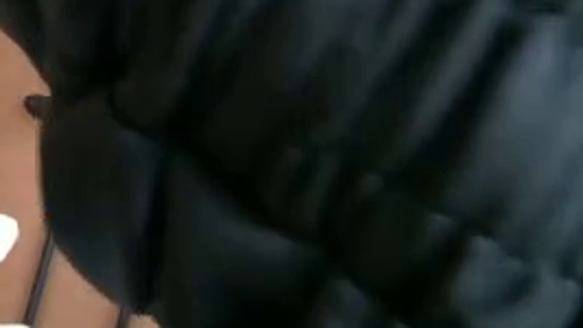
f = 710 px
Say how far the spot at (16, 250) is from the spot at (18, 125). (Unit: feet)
~0.7 ft.
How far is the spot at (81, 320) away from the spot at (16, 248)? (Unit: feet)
~0.6 ft.
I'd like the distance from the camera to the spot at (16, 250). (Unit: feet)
~4.0 ft.
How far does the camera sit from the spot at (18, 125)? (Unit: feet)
~4.1 ft.
